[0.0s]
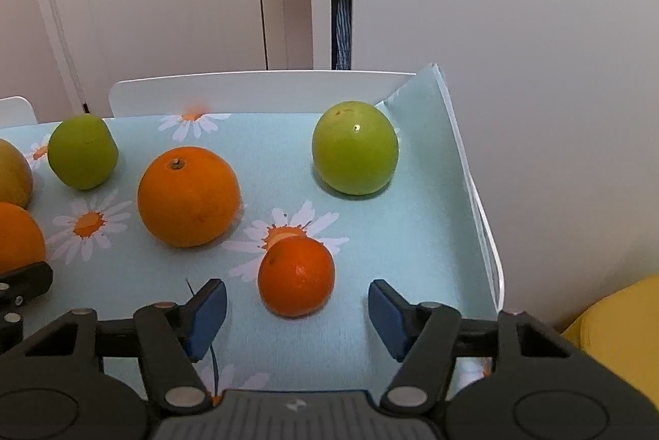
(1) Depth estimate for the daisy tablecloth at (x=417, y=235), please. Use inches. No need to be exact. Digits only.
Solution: 8
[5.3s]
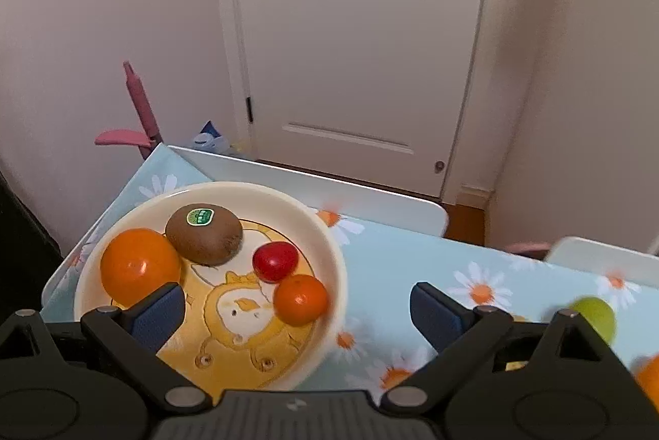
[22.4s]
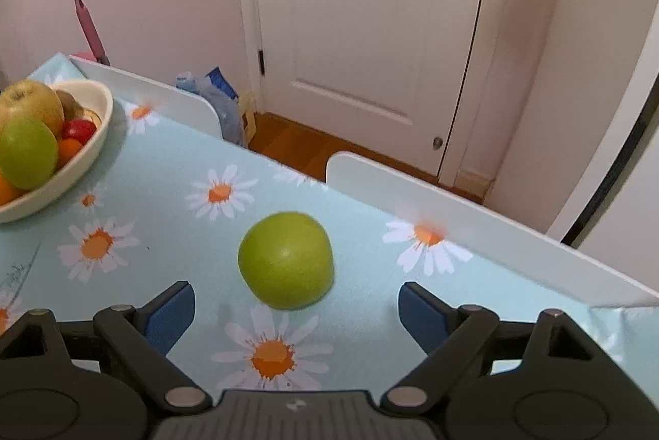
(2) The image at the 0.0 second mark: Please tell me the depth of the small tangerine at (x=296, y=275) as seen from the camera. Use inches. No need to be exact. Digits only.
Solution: 6
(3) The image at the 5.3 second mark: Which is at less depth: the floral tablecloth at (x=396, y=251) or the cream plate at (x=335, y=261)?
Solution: cream plate
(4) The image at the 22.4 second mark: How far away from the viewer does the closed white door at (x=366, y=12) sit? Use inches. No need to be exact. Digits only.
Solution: 41
